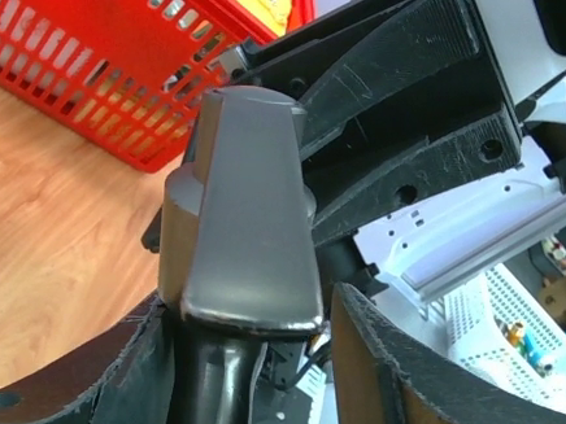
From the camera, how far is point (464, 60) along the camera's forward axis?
0.589 ft

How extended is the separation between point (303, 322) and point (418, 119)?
0.124m

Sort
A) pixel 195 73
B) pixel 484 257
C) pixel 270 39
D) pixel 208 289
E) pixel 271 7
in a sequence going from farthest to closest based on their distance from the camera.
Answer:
pixel 484 257, pixel 271 7, pixel 195 73, pixel 270 39, pixel 208 289

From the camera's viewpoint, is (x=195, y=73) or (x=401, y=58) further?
(x=195, y=73)

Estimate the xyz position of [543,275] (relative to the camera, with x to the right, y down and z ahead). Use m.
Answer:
(2.283, 0.561, 4.995)

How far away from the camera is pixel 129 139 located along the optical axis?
2.010ft

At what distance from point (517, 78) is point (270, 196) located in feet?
0.406

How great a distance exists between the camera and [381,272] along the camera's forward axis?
0.581 meters

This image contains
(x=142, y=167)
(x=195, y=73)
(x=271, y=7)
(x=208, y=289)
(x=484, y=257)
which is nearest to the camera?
(x=208, y=289)

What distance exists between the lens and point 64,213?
1.764 ft

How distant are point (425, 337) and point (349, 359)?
0.831 metres

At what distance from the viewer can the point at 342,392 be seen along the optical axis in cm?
13.2

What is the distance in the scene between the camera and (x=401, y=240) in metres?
0.571

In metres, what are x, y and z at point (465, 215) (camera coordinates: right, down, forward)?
(0.178, 0.004, 0.558)

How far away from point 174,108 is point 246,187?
47.8 centimetres

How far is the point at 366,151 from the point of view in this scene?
0.213m

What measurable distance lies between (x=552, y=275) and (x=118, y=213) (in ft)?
16.663

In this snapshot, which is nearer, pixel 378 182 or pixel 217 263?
pixel 217 263

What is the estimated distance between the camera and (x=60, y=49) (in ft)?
1.735

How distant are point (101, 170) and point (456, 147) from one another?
0.490 metres

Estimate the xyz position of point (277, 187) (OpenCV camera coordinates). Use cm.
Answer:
(-0.1, -0.5, 12.3)

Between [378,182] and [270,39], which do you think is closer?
[378,182]

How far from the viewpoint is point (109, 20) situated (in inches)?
19.80
